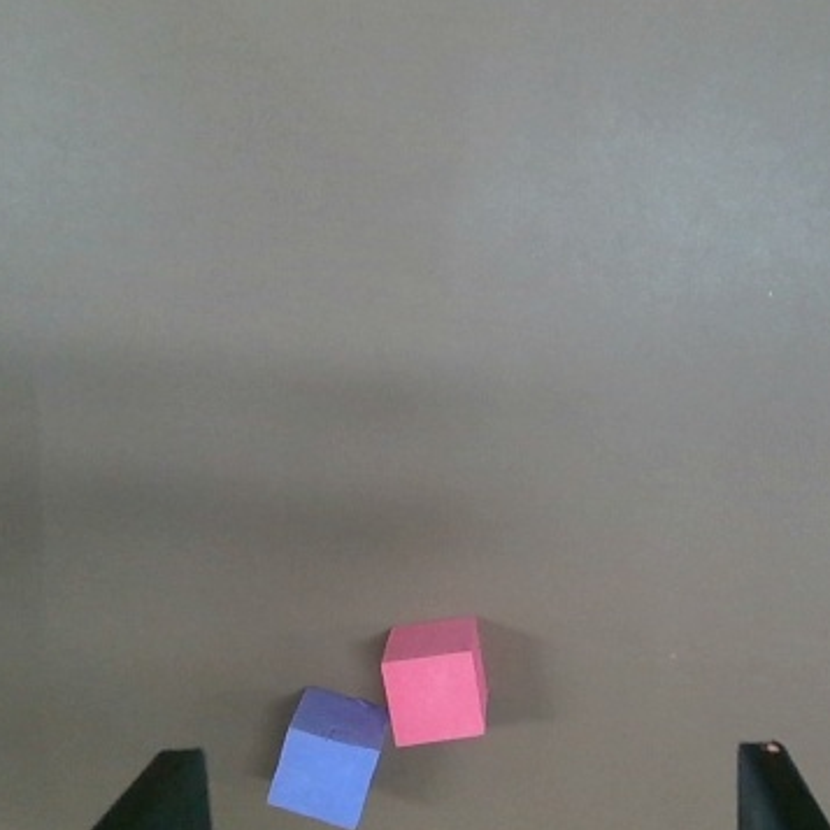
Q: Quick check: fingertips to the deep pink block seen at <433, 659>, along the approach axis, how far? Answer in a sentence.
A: Along the gripper's pointing direction, the deep pink block seen at <433, 659> lies ahead of the fingertips by 39.5 cm.
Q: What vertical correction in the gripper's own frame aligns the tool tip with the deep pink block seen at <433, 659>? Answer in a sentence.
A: For the arm to point straight at the deep pink block seen at <433, 659>, its up/down shift in the tool frame is 13.3 cm down.
